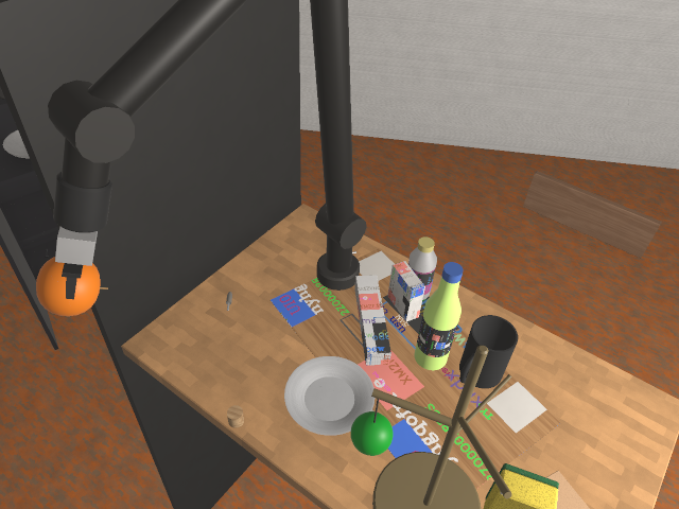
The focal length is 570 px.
(1) Find the real distance, not the image one, between the box located at 372,320 and the bottle located at 423,263.
Solution: 5.7 inches.
(2) How far does the camera sit from the bottle located at 423,263?
Solution: 42.2 inches.
(3) How far back from the lens is point 448,343?
Solution: 38.3 inches.
(4) Range to the box located at 372,320?
Solution: 41.4 inches.
(5) From this vantage point, how far off is point 319,65?
Solution: 31.9 inches.
(6) Please determine how far apart point 105,86 and the ball located at 371,434 are.
Solution: 20.5 inches.
